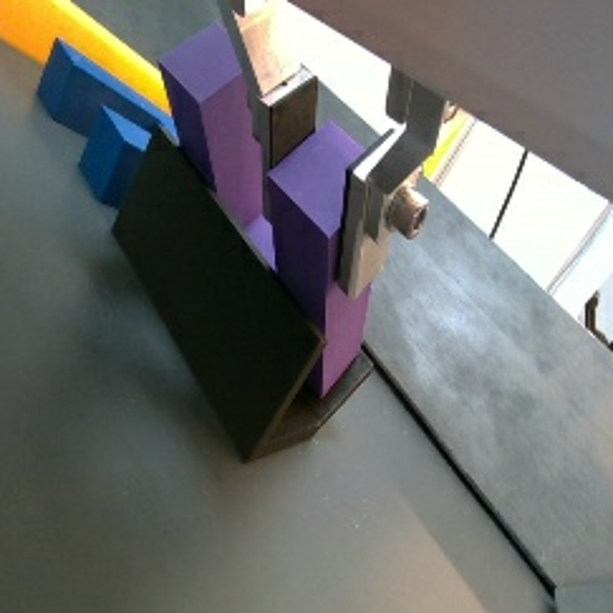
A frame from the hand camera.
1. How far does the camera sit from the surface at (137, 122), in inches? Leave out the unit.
11.1
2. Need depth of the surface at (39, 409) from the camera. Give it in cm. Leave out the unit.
10.7
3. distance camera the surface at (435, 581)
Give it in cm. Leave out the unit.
19.3
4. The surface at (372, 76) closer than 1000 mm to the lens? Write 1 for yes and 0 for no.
1
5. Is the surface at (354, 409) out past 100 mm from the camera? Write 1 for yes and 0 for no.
1
